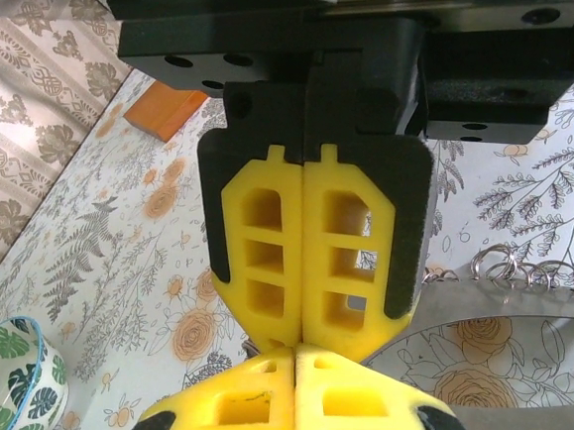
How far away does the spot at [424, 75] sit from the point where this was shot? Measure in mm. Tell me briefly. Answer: Relative to the camera, the spot at [424, 75] sits at a depth of 89 mm.
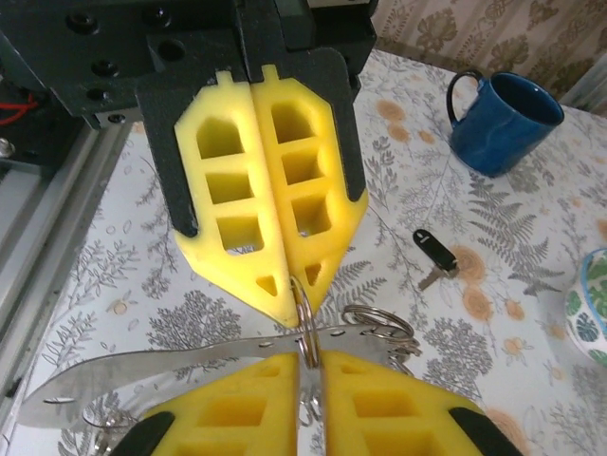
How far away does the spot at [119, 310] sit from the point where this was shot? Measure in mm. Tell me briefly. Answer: Relative to the camera, the spot at [119, 310] sits at a depth of 240 mm.
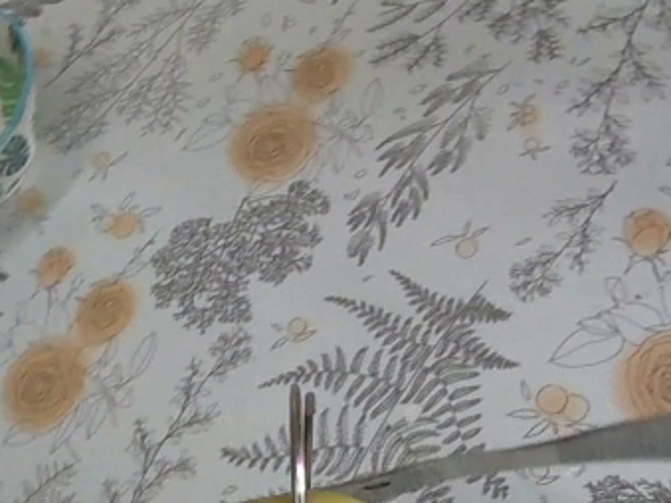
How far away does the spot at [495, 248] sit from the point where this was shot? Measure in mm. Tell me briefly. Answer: Relative to the camera, the spot at [495, 248] sits at a depth of 302 mm.
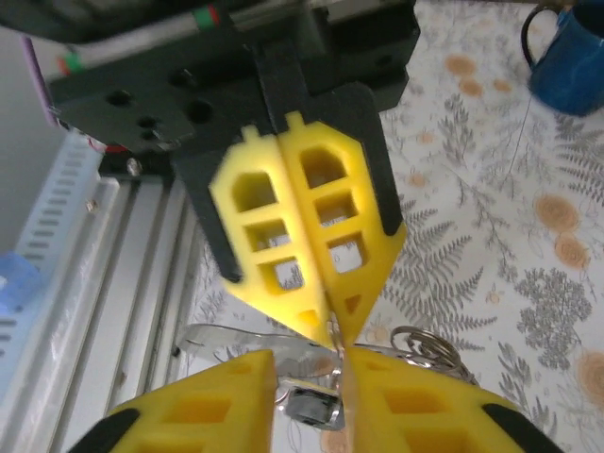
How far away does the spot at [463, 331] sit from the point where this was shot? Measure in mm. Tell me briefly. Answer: Relative to the camera, the spot at [463, 331] sits at a depth of 282 mm.
